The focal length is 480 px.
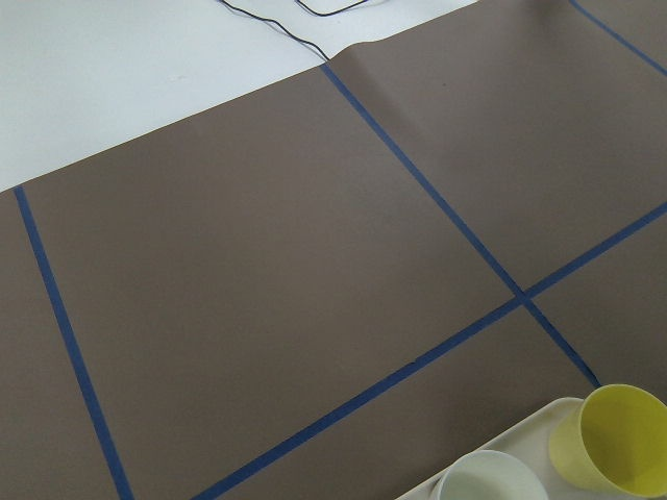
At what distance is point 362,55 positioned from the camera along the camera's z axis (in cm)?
65.7

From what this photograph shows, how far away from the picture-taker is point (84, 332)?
0.462 m

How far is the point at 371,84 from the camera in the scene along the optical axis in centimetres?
63.1

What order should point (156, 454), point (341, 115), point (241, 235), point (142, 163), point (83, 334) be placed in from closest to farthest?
point (156, 454)
point (83, 334)
point (241, 235)
point (142, 163)
point (341, 115)

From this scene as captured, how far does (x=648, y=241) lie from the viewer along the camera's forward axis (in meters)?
0.521

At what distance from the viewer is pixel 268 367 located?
449 mm

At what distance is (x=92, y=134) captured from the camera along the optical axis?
718 mm

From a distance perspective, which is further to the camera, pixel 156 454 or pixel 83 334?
pixel 83 334

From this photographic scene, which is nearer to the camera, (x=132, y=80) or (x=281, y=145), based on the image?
(x=281, y=145)

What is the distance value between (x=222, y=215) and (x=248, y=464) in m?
0.256

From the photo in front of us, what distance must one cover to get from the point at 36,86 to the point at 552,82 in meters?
0.773

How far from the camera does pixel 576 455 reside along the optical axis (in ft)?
1.172

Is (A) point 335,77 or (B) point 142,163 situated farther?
(A) point 335,77

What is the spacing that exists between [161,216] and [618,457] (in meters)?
0.487

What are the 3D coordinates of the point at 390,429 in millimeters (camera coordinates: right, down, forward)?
(49, 155, 424)

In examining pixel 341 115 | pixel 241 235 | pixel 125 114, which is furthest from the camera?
pixel 125 114

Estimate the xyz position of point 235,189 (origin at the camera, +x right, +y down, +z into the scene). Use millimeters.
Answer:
(-112, -72, 547)

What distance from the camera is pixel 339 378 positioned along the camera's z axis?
44.4cm

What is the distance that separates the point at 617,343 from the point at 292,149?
0.400 metres

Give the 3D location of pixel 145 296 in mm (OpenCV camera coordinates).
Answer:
(-187, 43, 481)

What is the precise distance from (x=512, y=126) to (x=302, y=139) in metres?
0.259

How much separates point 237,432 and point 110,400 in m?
0.118

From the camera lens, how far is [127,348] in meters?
0.455
